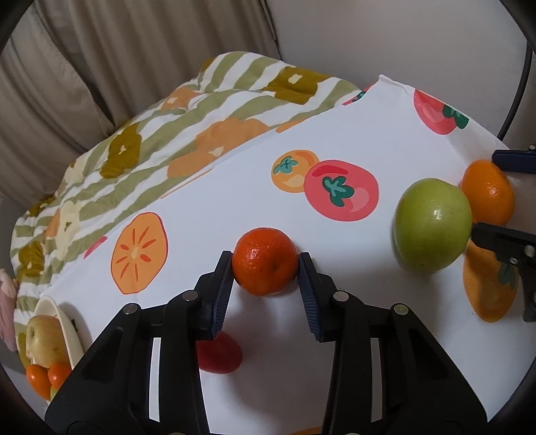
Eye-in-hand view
In a mirrored, selfie-style preview of this shot, which way from the green apple is the small red tomato near 218,355: left or right?
1: right
2: left
Answer: 1: right
Suppose I flip the picture like a mirror. Where does the green apple land relative to the small red tomato near 218,355: left or right?
1: left
2: right
Answer: 1: left
